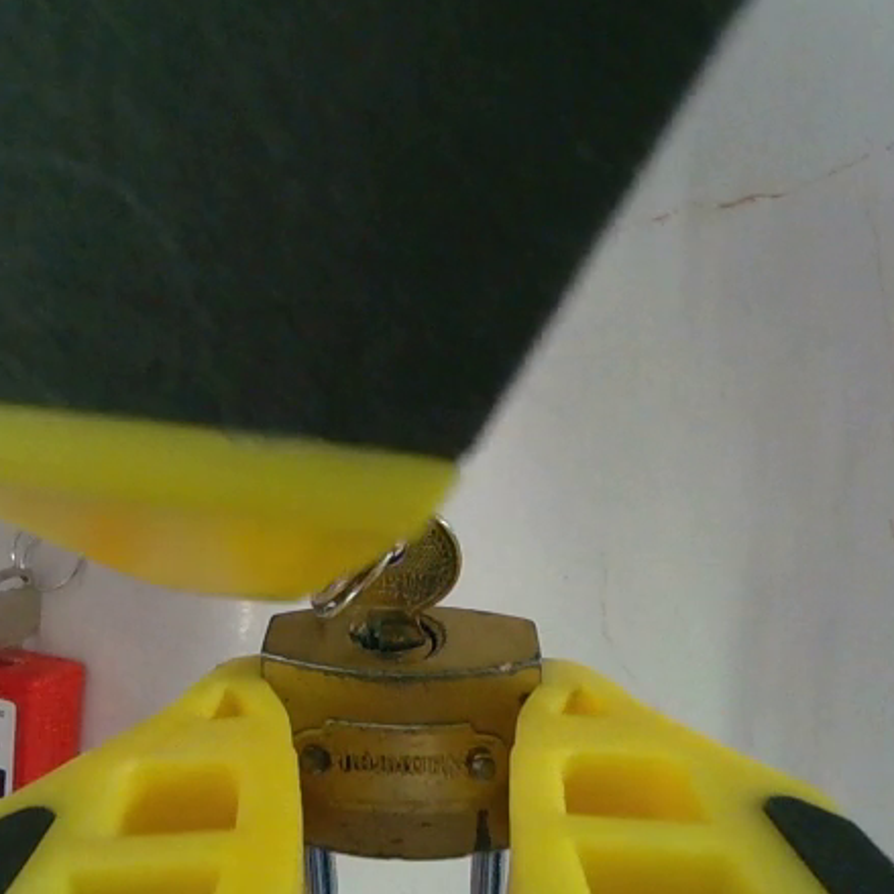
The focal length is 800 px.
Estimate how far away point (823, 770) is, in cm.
17.3
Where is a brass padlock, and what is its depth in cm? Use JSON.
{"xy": [400, 768], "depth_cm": 8.1}
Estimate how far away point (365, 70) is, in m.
0.034
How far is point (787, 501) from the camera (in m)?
0.177
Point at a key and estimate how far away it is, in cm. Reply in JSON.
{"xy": [420, 567], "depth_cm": 9.2}
